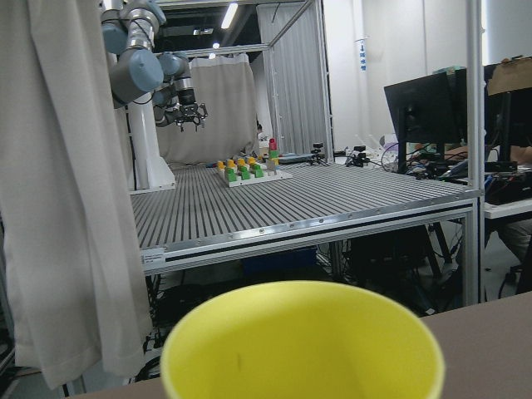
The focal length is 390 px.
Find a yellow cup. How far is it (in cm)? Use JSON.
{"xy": [263, 355], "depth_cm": 18.3}
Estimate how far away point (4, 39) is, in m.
0.762
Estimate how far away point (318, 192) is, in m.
1.352
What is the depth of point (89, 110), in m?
0.791
